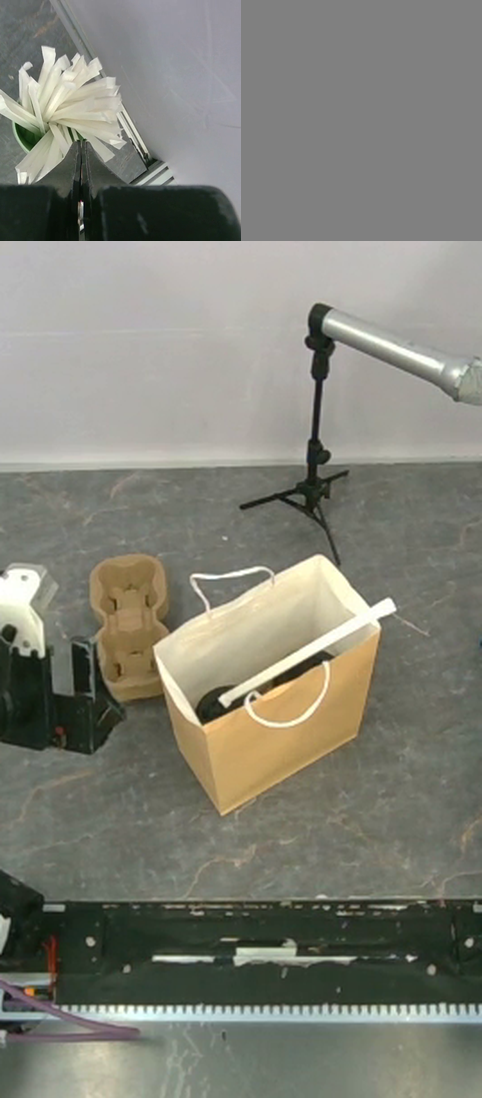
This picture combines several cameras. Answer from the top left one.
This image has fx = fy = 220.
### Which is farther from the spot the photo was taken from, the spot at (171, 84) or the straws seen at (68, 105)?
the spot at (171, 84)

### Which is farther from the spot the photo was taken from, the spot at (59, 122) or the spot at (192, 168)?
the spot at (192, 168)

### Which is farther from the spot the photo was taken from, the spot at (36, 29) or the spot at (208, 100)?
the spot at (36, 29)

